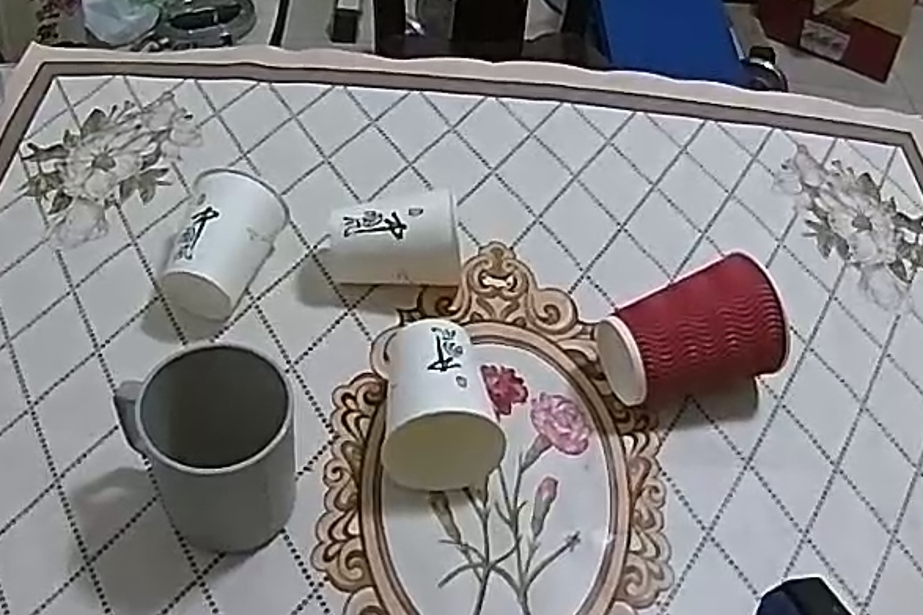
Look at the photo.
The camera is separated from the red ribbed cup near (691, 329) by 59.8 centimeters.
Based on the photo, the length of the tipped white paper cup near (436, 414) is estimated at 10.6 centimeters.
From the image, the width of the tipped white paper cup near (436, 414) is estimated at 6.2 centimeters.
